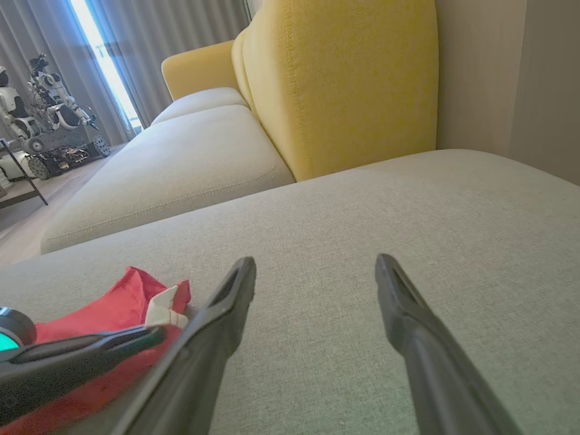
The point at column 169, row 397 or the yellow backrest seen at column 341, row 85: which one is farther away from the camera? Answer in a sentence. The farther one is the yellow backrest seen at column 341, row 85.
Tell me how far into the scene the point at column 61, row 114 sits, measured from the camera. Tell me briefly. Maybe 3.005 metres.
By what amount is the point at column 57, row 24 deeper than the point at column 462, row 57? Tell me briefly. Something like 2.542 metres.
